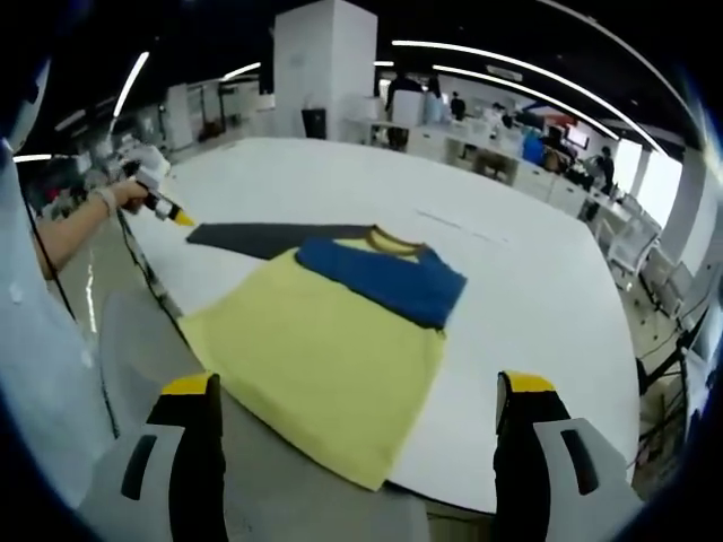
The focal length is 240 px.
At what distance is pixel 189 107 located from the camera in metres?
3.96

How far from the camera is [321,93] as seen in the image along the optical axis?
2278 mm

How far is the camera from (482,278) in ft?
1.44

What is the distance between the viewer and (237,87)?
465.0 cm

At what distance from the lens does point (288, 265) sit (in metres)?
0.43

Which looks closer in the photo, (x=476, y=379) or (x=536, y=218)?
(x=476, y=379)

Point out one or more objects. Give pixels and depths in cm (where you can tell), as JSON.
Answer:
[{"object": "white pillar", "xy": [322, 62]}, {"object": "yellow garment", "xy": [322, 367], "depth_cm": 29.4}]

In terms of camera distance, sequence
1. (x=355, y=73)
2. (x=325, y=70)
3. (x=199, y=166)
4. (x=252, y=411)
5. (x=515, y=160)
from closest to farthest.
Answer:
(x=252, y=411) < (x=199, y=166) < (x=515, y=160) < (x=325, y=70) < (x=355, y=73)

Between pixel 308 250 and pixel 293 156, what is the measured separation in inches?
32.16

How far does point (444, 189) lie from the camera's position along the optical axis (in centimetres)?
78.7

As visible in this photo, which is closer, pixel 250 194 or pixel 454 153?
pixel 250 194

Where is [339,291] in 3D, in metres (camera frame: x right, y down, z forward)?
(-0.030, 0.034, 0.396)

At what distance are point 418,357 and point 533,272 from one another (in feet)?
1.27

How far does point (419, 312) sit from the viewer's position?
36.1 cm

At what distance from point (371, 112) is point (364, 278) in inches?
103.85

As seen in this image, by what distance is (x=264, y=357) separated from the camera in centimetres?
29.8

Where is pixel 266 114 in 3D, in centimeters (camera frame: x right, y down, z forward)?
(-134.5, -230.8, 279.1)

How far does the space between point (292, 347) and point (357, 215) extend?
0.39 meters
